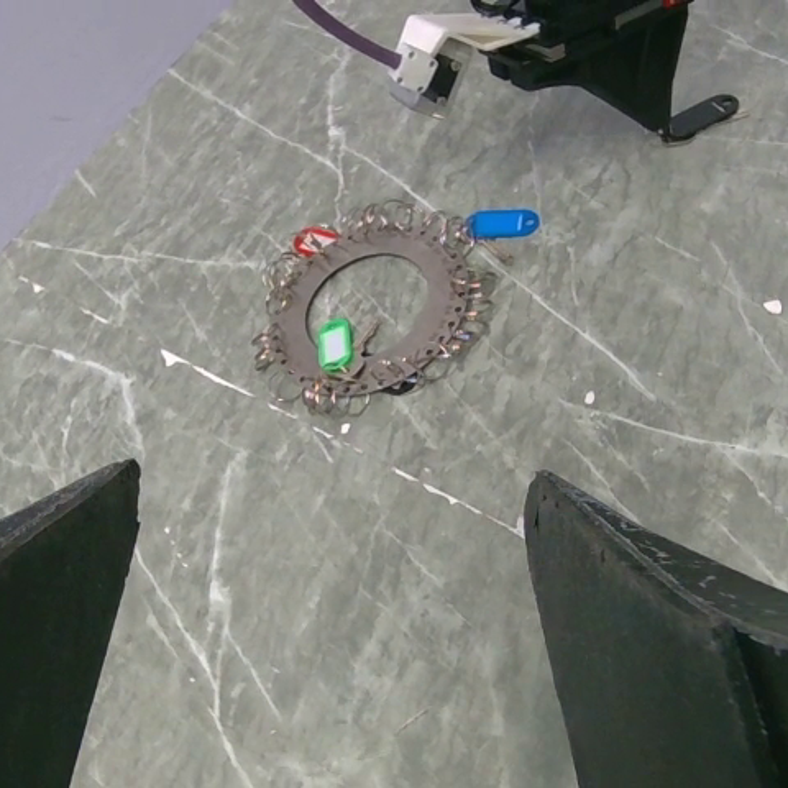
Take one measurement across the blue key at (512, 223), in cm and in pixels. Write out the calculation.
True span ~ 4.4 cm
Edges: (470, 226), (539, 222)
Span in the image = sqrt((539 - 470)**2 + (226 - 222)**2) = 69 px
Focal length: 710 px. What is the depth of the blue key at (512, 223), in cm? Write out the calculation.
Distance = focal length * true span / span in the image = 710 * 4.4 / 69 = 45.3 cm
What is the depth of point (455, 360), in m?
0.428
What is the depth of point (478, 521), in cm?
37.1
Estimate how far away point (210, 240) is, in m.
0.571
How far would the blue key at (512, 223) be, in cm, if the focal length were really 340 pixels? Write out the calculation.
Distance = focal length * true span / span in the image = 340 * 4.4 / 69 = 21.7 cm
